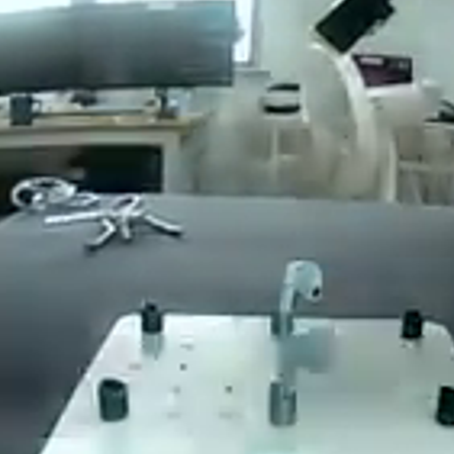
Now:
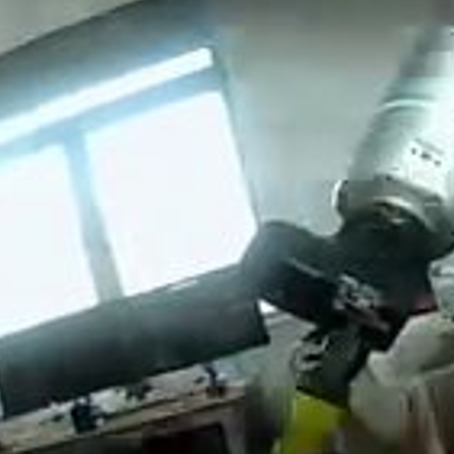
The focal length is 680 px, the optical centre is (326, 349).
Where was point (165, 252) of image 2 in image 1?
out of view
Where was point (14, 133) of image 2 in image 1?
out of view
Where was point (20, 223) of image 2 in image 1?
out of view
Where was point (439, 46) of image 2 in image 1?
out of view
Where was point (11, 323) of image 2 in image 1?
out of view
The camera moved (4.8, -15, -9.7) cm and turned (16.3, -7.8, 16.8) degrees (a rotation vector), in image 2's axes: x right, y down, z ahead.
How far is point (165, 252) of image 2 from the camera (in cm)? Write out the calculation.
In image 1: out of view, so can't triangulate
Depth: about 295.1 cm
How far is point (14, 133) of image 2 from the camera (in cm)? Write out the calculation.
In image 1: out of view, so can't triangulate
Depth: about 291.2 cm
